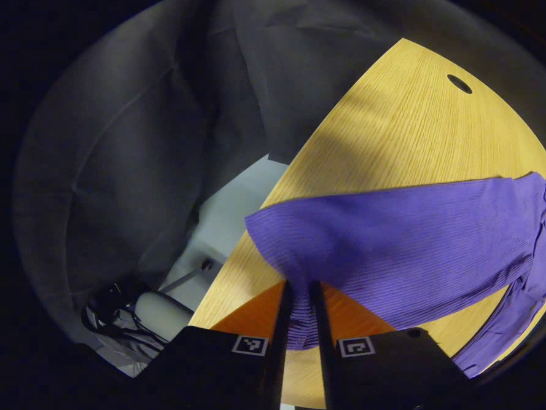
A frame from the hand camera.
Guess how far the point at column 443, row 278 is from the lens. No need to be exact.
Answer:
0.11 m
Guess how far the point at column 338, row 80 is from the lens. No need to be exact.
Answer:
0.46 m
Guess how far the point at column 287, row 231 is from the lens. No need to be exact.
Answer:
0.14 m
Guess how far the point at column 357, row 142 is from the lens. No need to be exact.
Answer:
0.16 m
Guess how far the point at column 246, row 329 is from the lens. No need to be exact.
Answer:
0.08 m
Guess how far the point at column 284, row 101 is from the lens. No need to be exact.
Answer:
0.58 m
